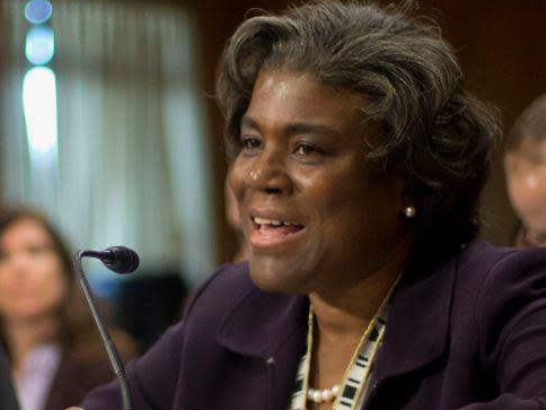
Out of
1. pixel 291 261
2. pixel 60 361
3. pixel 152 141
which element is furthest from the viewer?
pixel 152 141

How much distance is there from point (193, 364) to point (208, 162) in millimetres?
13655

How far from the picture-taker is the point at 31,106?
16.6 m

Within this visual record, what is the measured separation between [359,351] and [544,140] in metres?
1.79

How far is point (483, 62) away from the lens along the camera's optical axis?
14430mm

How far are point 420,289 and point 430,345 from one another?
0.25 meters

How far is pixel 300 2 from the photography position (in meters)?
4.65

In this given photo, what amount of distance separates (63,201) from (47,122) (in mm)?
562

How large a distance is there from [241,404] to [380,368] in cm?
41

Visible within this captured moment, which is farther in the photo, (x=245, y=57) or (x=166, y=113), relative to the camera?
(x=166, y=113)

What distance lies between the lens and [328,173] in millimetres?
3999

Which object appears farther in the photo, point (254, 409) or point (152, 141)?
point (152, 141)

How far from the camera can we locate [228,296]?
4666mm

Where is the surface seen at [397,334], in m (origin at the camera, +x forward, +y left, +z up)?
(4.05, -0.20, -0.21)

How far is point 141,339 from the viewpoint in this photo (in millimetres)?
14950

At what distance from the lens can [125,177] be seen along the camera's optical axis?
1756 cm

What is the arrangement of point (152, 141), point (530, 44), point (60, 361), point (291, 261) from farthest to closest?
point (152, 141)
point (530, 44)
point (60, 361)
point (291, 261)

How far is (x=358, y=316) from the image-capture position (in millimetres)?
4320

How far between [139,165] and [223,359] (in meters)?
13.3

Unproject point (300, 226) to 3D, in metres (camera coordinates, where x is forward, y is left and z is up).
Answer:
(4.06, -0.05, -0.04)

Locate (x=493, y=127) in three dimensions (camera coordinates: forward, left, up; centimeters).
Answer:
(436, -39, 14)

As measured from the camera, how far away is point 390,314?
4144 millimetres

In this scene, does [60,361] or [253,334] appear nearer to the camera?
[253,334]
